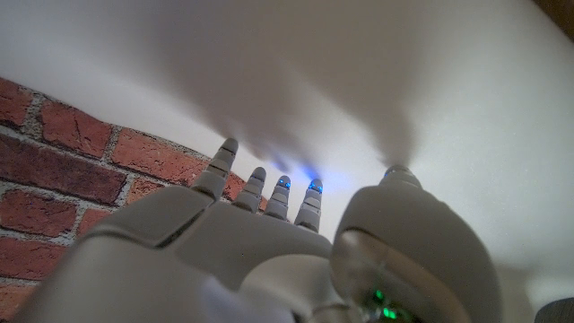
**Question:** In the actual world, pixel (57, 105) is how far from pixel (158, 162), in inches?
**Answer:** As the crow flies, pixel (57, 105) to pixel (158, 162) is 5.9 in.

**Question:** Guess how far pixel (158, 162) is from the lens. Report lengths in inches.
**Answer:** Pixel (158, 162) is at a depth of 14.5 in.

**Question:** Is pixel (57, 105) less than 20 in away from where the picture was taken?
**Answer:** Yep.

**Question:** Depth to pixel (179, 153), please. Report lengths in inches.
**Answer:** Pixel (179, 153) is at a depth of 15.0 in.

